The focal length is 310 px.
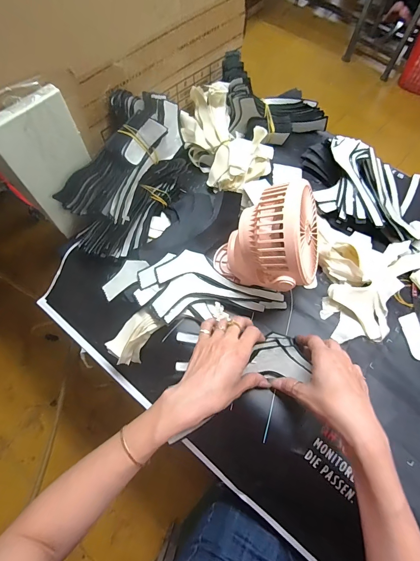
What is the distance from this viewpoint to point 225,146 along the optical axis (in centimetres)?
51.9

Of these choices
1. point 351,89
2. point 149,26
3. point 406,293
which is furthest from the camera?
point 351,89

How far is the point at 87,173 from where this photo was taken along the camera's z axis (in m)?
0.446

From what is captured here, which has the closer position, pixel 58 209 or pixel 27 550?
pixel 27 550

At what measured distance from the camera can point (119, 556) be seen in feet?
2.937

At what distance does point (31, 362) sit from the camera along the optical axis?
107.6cm

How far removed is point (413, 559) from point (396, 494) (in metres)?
0.048

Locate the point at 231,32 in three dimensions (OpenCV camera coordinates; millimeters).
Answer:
(36, -423, 522)

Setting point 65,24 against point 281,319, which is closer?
point 65,24

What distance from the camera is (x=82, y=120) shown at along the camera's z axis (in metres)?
0.422

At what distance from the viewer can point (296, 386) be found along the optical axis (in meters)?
0.368

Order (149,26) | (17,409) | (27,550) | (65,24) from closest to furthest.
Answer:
(27,550), (65,24), (149,26), (17,409)

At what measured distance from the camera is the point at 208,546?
45.8 centimetres

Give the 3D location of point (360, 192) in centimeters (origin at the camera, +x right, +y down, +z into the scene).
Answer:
(24.4, -14.2, 49.5)

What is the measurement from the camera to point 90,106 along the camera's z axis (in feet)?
1.379

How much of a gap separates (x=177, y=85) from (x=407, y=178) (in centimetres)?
44.2

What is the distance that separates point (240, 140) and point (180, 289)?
0.278 meters

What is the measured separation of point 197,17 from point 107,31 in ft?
0.526

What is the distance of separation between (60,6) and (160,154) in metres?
0.187

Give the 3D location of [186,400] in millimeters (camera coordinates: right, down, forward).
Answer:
(-26, 132, 336)

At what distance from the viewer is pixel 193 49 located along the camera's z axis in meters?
0.492

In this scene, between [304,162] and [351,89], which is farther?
[351,89]

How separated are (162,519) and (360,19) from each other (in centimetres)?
239.8
